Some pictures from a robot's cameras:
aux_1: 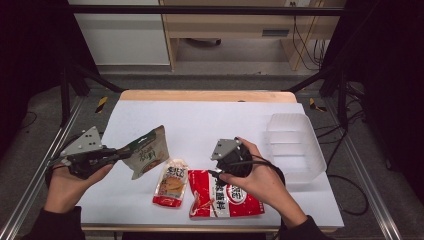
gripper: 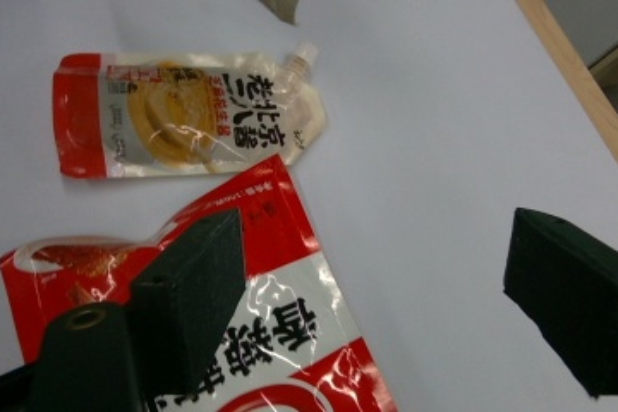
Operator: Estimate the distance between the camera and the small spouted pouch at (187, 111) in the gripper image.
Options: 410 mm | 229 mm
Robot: 229 mm
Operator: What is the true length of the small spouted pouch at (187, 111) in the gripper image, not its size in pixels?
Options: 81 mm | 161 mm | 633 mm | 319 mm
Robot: 161 mm
